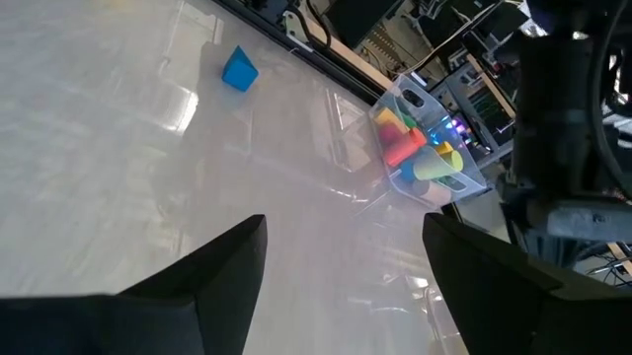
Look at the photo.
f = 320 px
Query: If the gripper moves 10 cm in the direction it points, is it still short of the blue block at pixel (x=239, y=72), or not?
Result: yes
